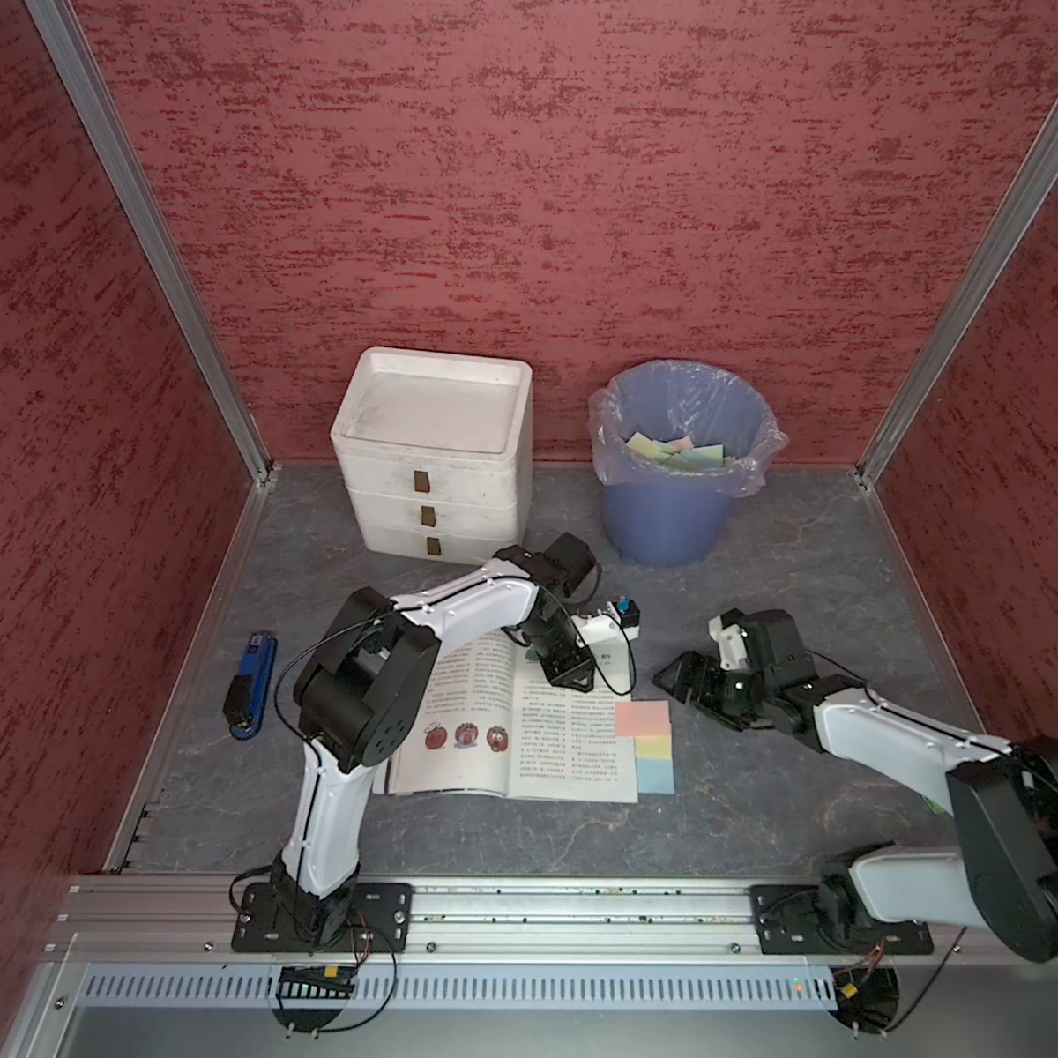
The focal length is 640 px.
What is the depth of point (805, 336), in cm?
104.6
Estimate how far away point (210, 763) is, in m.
0.871
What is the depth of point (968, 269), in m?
0.952
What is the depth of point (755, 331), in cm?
104.0
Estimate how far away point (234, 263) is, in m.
0.955
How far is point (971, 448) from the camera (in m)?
0.996
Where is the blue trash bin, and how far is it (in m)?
(666, 517), 0.983 m
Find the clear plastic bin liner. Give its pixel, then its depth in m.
(666, 422), 1.063 m
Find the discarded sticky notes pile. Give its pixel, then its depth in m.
(679, 450), 1.061 m
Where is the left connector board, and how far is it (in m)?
(294, 982), 0.736 m
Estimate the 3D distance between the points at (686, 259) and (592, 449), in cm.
31.2
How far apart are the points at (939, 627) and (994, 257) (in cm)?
57.6
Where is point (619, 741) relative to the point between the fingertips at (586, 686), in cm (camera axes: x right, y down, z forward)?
4.3, 7.1, -2.3
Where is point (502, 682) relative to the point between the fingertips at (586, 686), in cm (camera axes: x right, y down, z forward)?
-11.9, -0.5, 0.1
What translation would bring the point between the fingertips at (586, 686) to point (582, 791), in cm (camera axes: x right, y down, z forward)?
-1.0, 12.7, -5.5
